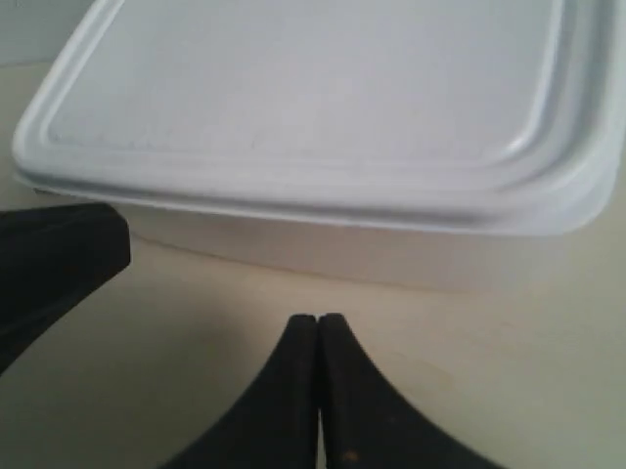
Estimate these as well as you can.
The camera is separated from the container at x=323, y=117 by 13.6 cm.
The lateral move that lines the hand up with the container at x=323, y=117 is 0.2 cm right.
